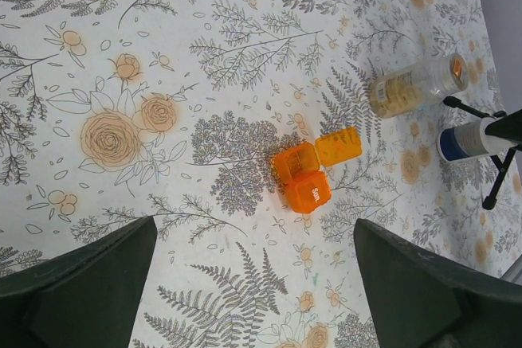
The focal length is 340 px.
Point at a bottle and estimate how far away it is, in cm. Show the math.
Location: (412, 88)
Edges: (410, 65), (425, 105)
Size in the image = √((425 − 410)² + (105 − 65)²) = 43 px
Real size ≈ 4.7 cm
Depth = focal length × real size / size in the image = 340 × 4.7 / 43 = 37.2 cm
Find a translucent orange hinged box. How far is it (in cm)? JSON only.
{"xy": [337, 147], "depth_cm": 31.2}
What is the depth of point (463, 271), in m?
0.090
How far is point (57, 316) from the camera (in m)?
0.077
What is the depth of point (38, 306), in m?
0.070
